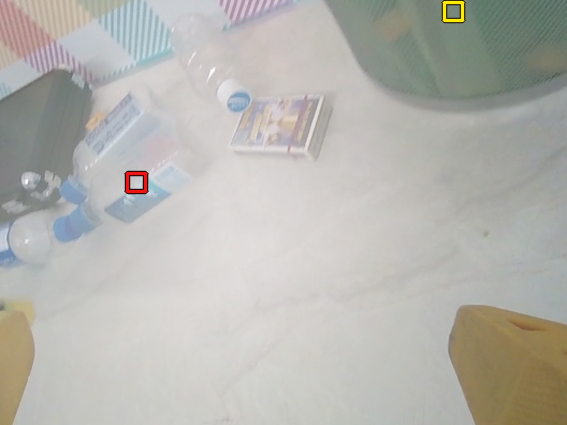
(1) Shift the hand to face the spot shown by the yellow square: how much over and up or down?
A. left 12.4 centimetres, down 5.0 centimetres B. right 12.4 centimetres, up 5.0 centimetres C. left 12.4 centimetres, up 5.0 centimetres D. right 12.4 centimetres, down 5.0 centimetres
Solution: B. right 12.4 centimetres, up 5.0 centimetres
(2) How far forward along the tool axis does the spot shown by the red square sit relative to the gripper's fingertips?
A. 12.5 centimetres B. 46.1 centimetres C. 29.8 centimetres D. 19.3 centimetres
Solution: C. 29.8 centimetres
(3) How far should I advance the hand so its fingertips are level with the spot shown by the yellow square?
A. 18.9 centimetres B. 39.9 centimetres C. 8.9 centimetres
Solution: A. 18.9 centimetres
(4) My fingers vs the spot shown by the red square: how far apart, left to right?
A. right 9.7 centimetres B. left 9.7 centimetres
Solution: B. left 9.7 centimetres
